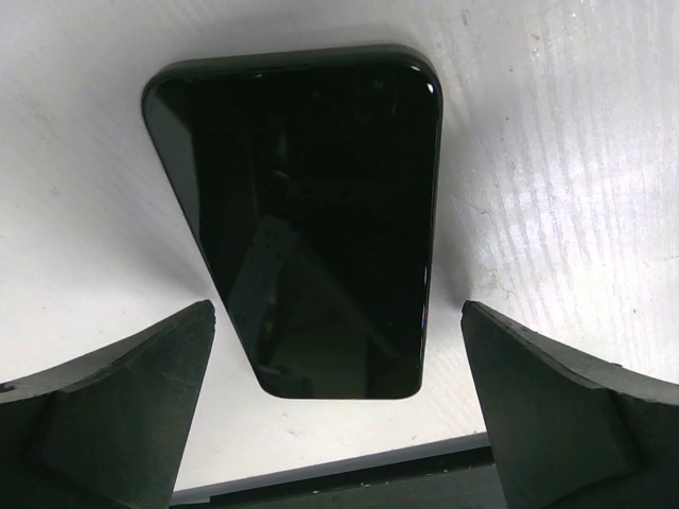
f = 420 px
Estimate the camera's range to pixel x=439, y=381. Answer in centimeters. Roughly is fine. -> Pixel x=439, y=381 sits about 19 centimeters away.
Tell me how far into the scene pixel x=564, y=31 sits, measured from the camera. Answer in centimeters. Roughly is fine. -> 9 centimeters.
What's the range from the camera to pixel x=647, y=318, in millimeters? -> It's about 153 millimeters away.
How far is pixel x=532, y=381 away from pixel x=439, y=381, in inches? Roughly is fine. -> Approximately 4 inches.
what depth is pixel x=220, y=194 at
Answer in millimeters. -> Roughly 114 millimeters from the viewpoint.
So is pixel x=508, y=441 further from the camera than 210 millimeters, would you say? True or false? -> false
